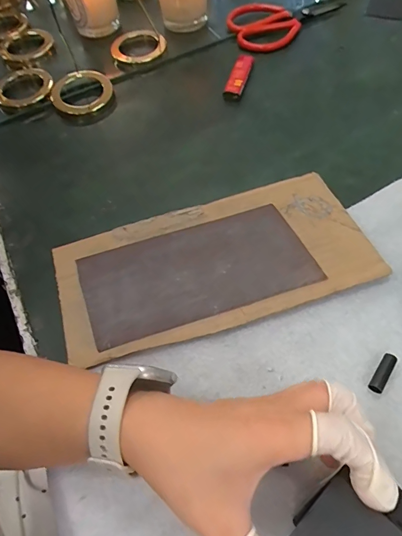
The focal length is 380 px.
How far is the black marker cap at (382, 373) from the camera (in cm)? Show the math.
Opposite edges: (392, 354), (373, 392)
Real size: about 3.2 cm
Apparent size = sqrt((392 - 373)^2 + (392 - 354)^2) = 42 px
Depth = focal length * real size / apparent size = 380 * 3.2 / 42 = 29.0 cm
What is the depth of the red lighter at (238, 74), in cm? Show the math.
Opposite edges: (247, 55), (230, 97)
Real size: about 6.0 cm
Apparent size = sqrt((247 - 230)^2 + (97 - 55)^2) = 45 px
Depth = focal length * real size / apparent size = 380 * 6.0 / 45 = 50.7 cm
